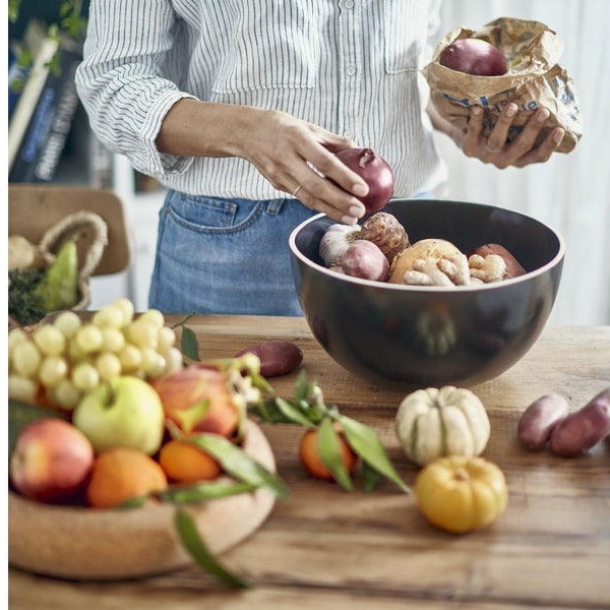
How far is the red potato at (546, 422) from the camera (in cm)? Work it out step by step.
Opposite edges: (560, 395), (523, 447)
Actual span: about 6.6 cm
Span in the image = sqrt((560 - 523)^2 + (447 - 395)^2) = 64 px
Focal length: about 740 px
Distance = focal length * actual span / span in the image = 740 * 6.6 / 64 = 76.3 cm
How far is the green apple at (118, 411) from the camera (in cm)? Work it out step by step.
Opposite edges: (72, 416), (164, 416)
Actual span: about 7.6 cm
Span in the image = 164 - 72 = 92 px
Distance = focal length * actual span / span in the image = 740 * 7.6 / 92 = 61.1 cm
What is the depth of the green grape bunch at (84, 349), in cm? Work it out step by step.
Opposite edges: (7, 387), (175, 332)
Actual span: about 15.3 cm
Span in the image = sqrt((175 - 7)^2 + (387 - 332)^2) = 177 px
Distance = focal length * actual span / span in the image = 740 * 15.3 / 177 = 64.0 cm
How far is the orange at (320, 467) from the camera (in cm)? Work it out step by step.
Opposite edges: (298, 456), (355, 456)
Actual span: about 5.4 cm
Span in the image = 355 - 298 = 57 px
Distance = focal length * actual span / span in the image = 740 * 5.4 / 57 = 70.1 cm
